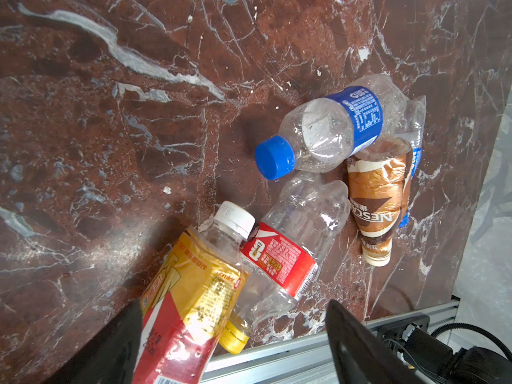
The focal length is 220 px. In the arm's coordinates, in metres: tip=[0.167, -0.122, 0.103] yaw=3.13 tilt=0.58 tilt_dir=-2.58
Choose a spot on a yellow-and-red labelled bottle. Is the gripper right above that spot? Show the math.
Yellow-and-red labelled bottle: pixel (190, 295)
Spot straight below the gripper: (194, 266)
Gap right in the image ≈ -0.004 m
Gap up in the image ≈ -0.014 m
Image right, in the arm's axes = (cos(yaw), sin(yaw)) = (cos(3.13), sin(3.13)) = (-1.000, 0.012)
Image up, in the arm's axes = (-sin(yaw), cos(yaw)) = (-0.012, -1.000)
Move = gap right * image right + gap up * image up = -0.004 * (-1.000, 0.012) + (-0.014) * (-0.012, -1.000) = (0.004, 0.014) m
New position = tip + move = (0.167, -0.122) + (0.004, 0.014) = (0.171, -0.108) m
Distance to move = sqrt(0.004^2 + 0.014^2) = 0.015 m
Lined up (within 0.02 m)? 0.015 < 0.02, so yes
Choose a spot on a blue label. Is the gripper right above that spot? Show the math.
Blue label: pixel (357, 99)
Spot straight below the gripper: (194, 266)
Gap right in the image ≈ 0.144 m
Gap up in the image ≈ 0.108 m
Image right, in the arm's axes = (cos(yaw), sin(yaw)) = (cos(3.13), sin(3.13)) = (-1.000, 0.012)
Image up, in the arm's axes = (-sin(yaw), cos(yaw)) = (-0.012, -1.000)
Move = gap right * image right + gap up * image up = 0.144 * (-1.000, 0.012) + 0.108 * (-0.012, -1.000) = (-0.145, -0.106) m
New position = tip + move = (0.167, -0.122) + (-0.145, -0.106) = (0.022, -0.228) m
Distance to move = sqrt((-0.145)^2 + (-0.106)^2) = 0.180 m
Lined up (within 0.02 m)? 0.180 >= 0.02, so no
